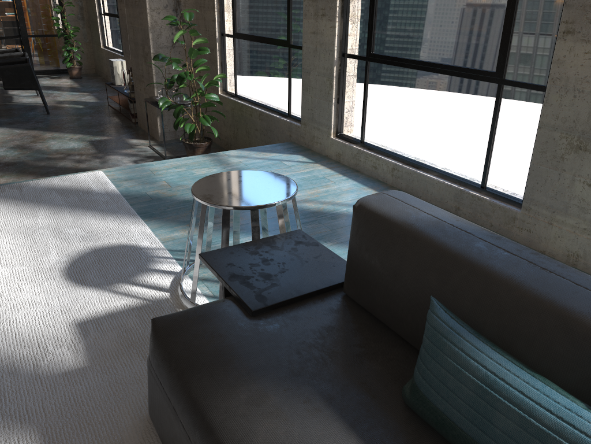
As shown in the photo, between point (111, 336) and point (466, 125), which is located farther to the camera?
point (466, 125)

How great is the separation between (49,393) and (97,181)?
217cm

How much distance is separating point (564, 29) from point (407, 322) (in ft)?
5.98

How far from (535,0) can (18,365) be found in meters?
2.79

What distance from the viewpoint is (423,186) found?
336 centimetres

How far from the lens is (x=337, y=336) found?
4.58ft

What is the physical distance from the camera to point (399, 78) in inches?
136

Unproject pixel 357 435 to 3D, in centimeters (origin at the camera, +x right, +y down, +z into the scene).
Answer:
(13, 44, 107)

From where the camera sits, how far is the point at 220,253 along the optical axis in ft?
5.90

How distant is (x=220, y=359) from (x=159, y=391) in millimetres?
269

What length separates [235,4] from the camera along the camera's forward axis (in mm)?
5254

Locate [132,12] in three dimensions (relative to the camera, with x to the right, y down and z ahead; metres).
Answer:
(-1.97, -2.53, 6.20)

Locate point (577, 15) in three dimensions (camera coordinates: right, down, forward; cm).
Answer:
(127, -93, 231)

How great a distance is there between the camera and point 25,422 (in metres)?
1.58

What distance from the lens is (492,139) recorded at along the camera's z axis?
2.90 meters

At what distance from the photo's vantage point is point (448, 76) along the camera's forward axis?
10.1ft

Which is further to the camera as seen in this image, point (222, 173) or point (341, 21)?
point (341, 21)

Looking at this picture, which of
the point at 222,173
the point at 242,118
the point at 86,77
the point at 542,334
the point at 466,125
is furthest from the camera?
the point at 86,77

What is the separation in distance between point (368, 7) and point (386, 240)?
2698mm

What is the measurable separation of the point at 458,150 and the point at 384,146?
0.69 m

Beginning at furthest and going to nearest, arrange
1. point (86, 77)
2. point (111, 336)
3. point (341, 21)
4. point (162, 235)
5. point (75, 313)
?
point (86, 77)
point (341, 21)
point (162, 235)
point (75, 313)
point (111, 336)

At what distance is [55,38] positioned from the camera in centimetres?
1107
